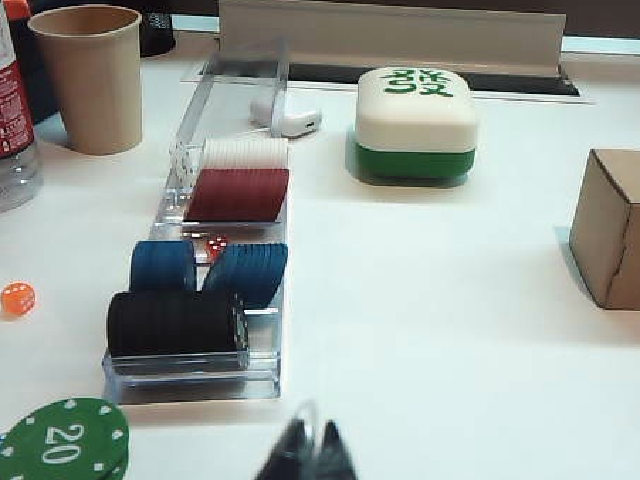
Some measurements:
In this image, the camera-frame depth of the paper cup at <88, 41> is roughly 43.2 centimetres.
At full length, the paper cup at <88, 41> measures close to 10.8 centimetres.
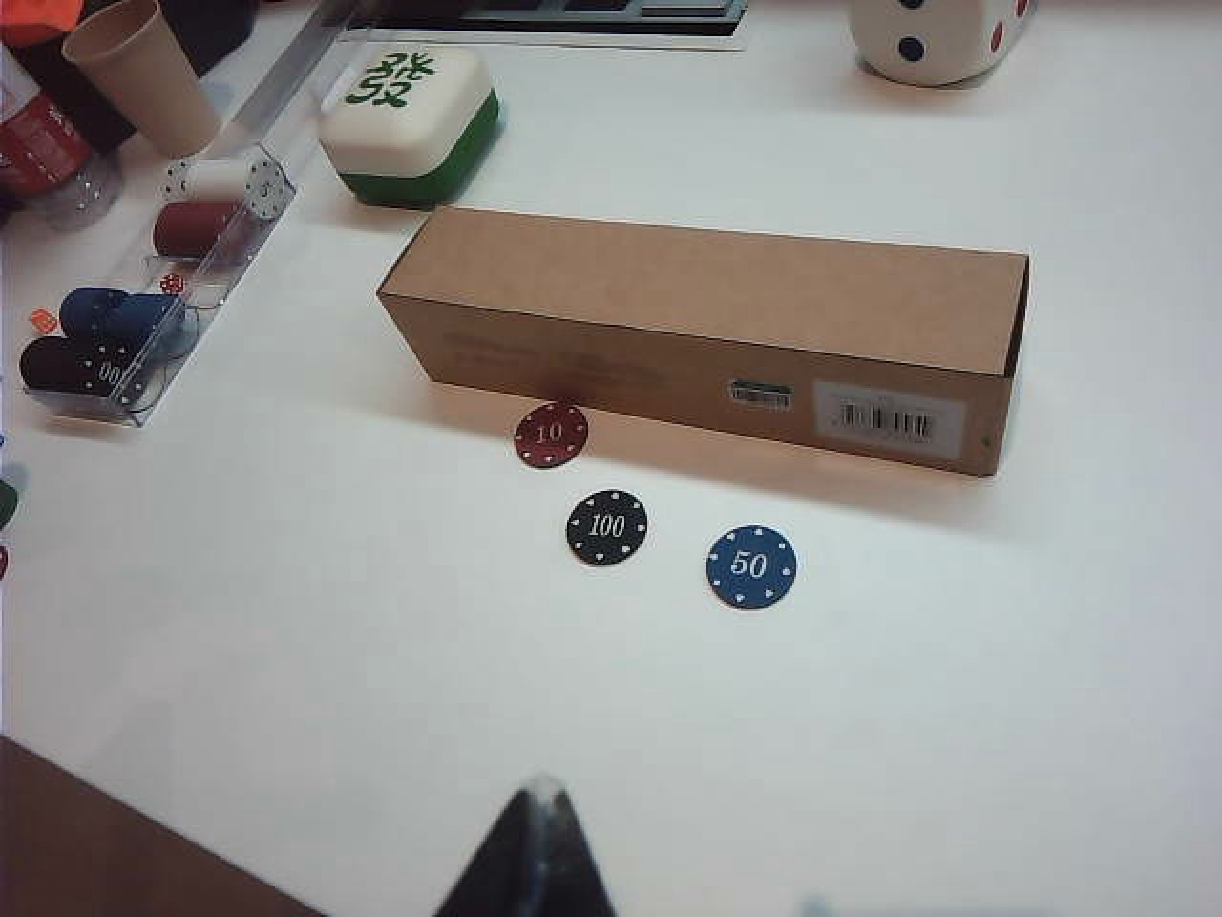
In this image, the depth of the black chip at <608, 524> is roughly 40.1 centimetres.
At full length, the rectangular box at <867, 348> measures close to 28.9 centimetres.
